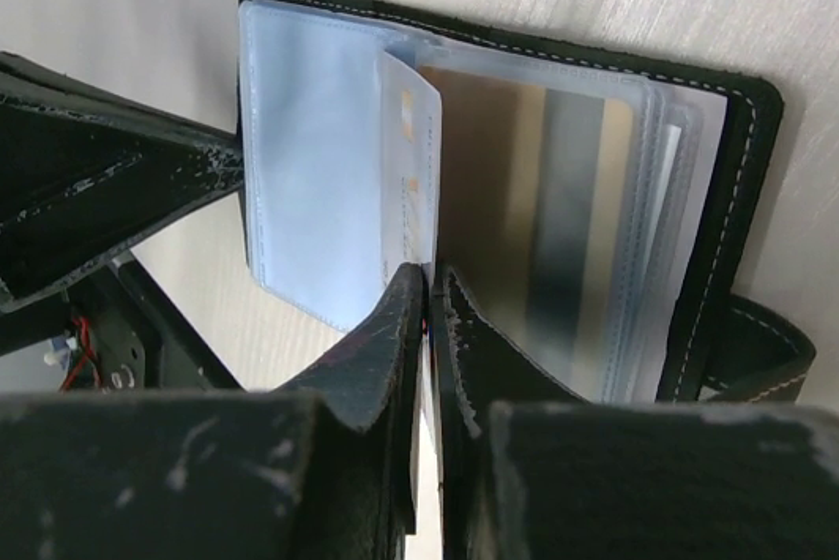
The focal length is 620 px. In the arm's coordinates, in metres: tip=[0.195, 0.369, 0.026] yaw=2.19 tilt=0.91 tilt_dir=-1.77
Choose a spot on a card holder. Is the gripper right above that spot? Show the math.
Card holder: at (723, 115)
Going straight down, the gripper lands at: (474, 257)
Gap right in the image ≈ 0.059 m
Gap up in the image ≈ 0.043 m
Image right, in the arm's axes = (cos(yaw), sin(yaw)) = (cos(2.19), sin(2.19)) = (-0.580, 0.814)
Image up, in the arm's axes = (-sin(yaw), cos(yaw)) = (-0.814, -0.580)
Move = gap right × image right + gap up × image up = 0.059 × (-0.580, 0.814) + 0.043 × (-0.814, -0.580) = (-0.069, 0.023) m
Goal = tip + move = (0.195, 0.369) + (-0.069, 0.023) = (0.126, 0.392) m
Length of the move = √((-0.069)² + 0.023²) = 0.073 m
Lined up (within 0.02 m)? 0.073 ≥ 0.02, so no
